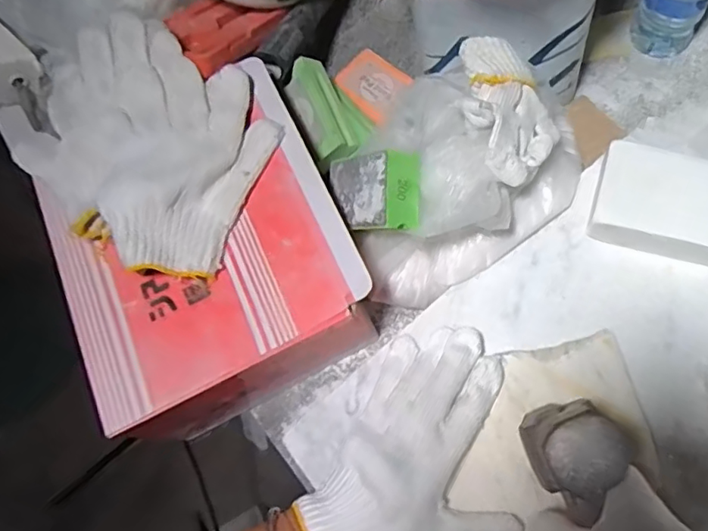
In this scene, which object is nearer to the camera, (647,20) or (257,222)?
(257,222)

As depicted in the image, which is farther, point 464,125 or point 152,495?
point 152,495

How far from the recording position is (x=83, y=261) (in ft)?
1.511

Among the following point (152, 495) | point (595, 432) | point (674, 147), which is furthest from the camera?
point (152, 495)

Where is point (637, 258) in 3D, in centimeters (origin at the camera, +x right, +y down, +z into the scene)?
(23.1, -0.5, 42.5)

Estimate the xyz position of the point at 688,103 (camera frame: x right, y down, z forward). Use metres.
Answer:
(0.332, -0.161, 0.505)

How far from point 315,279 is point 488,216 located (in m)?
0.134

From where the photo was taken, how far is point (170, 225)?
0.437 meters

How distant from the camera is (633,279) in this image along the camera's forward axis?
1.387 feet

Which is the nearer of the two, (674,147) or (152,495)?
(674,147)

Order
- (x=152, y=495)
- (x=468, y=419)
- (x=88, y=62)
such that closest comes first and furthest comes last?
(x=468, y=419) < (x=88, y=62) < (x=152, y=495)

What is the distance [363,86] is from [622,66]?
26.6cm

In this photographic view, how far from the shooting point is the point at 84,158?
0.465m

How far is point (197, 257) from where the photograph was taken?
1.430 feet

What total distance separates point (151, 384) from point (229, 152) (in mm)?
179

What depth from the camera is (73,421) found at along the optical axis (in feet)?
4.550

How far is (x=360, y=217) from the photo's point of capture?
0.440 metres

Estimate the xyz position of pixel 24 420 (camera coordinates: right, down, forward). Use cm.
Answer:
(-68.5, 32.6, 135.3)

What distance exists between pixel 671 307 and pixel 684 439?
10.0 centimetres

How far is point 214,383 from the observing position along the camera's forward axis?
0.412 m

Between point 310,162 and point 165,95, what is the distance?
0.125m

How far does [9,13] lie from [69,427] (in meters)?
1.047

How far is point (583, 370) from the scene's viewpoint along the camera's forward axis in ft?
1.301
